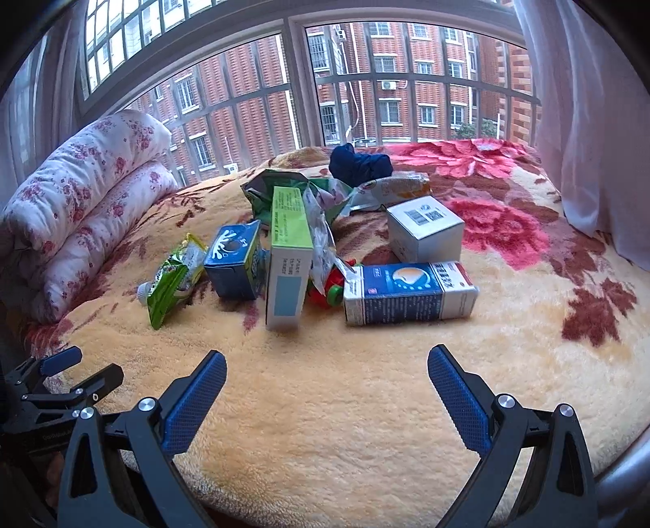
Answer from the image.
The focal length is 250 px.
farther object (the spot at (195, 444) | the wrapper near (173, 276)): The wrapper near (173, 276)
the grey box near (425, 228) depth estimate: 0.22 metres
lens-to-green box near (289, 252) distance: 0.17 metres
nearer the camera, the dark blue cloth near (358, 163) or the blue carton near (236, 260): The blue carton
